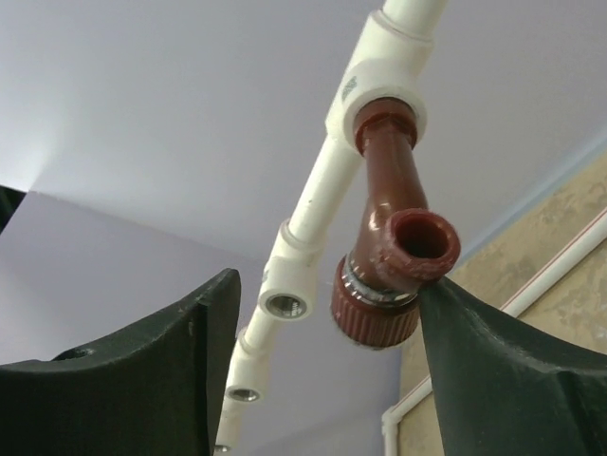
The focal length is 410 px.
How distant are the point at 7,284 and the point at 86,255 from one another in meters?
0.148

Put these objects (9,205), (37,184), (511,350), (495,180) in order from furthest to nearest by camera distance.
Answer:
(9,205), (37,184), (495,180), (511,350)

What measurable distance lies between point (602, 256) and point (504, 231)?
0.741 ft

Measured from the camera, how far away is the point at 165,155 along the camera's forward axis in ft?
2.516

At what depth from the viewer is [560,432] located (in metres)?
0.057

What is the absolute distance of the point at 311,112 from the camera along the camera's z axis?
625 mm

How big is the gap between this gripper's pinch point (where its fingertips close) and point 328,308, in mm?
877

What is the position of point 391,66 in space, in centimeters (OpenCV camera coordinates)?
(3.8, -6.9, 17.4)

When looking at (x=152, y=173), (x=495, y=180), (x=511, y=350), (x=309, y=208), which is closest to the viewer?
(x=511, y=350)

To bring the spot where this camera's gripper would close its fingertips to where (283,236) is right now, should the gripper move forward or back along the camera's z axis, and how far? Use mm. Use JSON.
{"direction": "forward", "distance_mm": 124}

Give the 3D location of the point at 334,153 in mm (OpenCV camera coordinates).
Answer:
(18, -42, 232)

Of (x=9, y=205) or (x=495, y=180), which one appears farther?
(x=9, y=205)

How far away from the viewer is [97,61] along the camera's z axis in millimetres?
634

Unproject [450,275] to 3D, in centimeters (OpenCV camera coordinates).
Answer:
(30.9, 10.0, 83.9)

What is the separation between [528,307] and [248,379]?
43.8 cm

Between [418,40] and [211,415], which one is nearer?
[211,415]

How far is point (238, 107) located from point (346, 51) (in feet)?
0.645

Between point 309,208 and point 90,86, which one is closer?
point 309,208

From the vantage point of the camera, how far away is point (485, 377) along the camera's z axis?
81 millimetres

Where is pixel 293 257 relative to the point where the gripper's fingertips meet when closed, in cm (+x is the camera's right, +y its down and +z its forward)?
(-1.5, 0.2, 12.6)

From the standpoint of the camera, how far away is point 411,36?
0.173 m

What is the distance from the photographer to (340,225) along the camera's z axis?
84.0 cm

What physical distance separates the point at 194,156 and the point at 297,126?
0.213 meters

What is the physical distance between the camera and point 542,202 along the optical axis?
0.625 meters

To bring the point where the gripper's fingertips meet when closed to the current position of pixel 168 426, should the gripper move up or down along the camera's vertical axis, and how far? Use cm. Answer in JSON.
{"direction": "down", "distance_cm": 2.3}

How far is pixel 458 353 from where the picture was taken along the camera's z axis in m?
0.099

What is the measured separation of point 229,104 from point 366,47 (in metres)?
0.496
